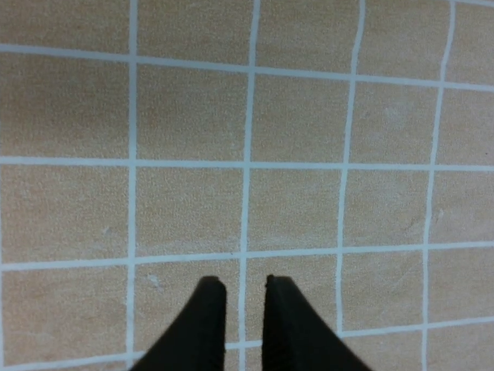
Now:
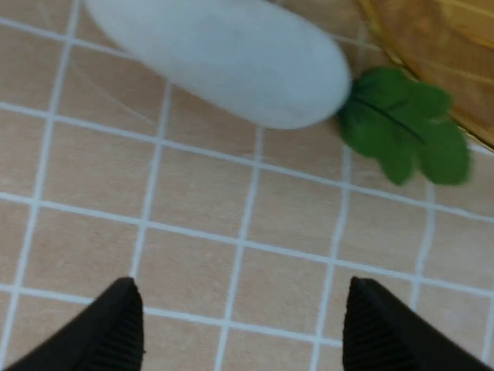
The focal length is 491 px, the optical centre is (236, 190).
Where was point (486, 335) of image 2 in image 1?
[433, 131]
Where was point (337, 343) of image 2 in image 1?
[272, 164]
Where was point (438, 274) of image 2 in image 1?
[376, 68]
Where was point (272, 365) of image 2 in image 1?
[199, 199]
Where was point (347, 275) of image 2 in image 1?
[273, 83]
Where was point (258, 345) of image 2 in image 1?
[178, 179]
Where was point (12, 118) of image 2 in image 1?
out of view
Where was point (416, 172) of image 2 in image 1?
out of view
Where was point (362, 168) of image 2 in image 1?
out of view
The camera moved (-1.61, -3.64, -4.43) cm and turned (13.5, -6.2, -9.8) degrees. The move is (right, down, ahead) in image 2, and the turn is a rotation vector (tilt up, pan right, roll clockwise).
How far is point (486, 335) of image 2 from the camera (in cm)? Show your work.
Same point in image 1: (433, 131)
Lens distortion: small
With the camera's turn undone = (433, 131) rotated by (-13.5, 6.2, 9.8) degrees = (497, 288)
Parallax in y = 288 - 335 = -47 px
Pixels from centre = 288 - 190 = 98 px
Depth = (focal length × move down - pixels from centre × move ahead) / parallax = (491 × (-3.64) - 98 × (-4.43)) / (-47) = (-1787.24 - (-434.14)) / (-47) = -1353.1 / (-47) = 28.8 cm
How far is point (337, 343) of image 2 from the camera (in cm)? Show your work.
Same point in image 1: (272, 164)
Lens distortion: small
With the camera's turn undone = (272, 164) rotated by (-13.5, 6.2, 9.8) degrees = (321, 292)
Parallax in y = 292 - 343 = -51 px
Pixels from centre = 292 - 190 = 102 px
Depth = (focal length × move down - pixels from centre × move ahead) / parallax = (491 × (-3.64) - 102 × (-4.43)) / (-51) = (-1787.24 - (-451.86)) / (-51) = -1335.38 / (-51) = 26.2 cm
